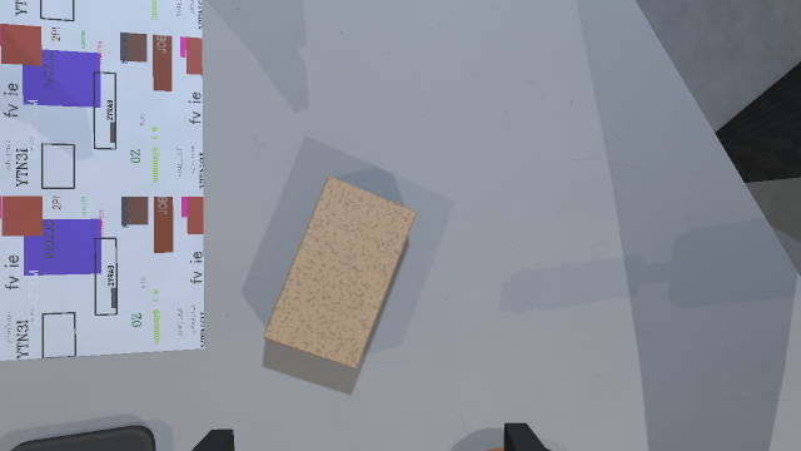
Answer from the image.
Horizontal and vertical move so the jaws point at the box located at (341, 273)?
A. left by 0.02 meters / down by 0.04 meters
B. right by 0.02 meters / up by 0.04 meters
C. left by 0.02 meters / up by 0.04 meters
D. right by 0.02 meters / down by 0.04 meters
C
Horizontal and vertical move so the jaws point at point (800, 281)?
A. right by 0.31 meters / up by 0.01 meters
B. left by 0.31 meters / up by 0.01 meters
A
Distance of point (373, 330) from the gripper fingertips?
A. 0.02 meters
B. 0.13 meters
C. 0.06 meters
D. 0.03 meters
B
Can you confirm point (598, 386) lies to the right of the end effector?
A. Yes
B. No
A
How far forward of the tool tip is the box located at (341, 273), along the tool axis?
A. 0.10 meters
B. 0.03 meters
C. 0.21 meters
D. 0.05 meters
A
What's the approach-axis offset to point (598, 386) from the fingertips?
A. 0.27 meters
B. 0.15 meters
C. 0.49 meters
B
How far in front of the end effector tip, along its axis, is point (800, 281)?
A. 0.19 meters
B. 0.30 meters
A
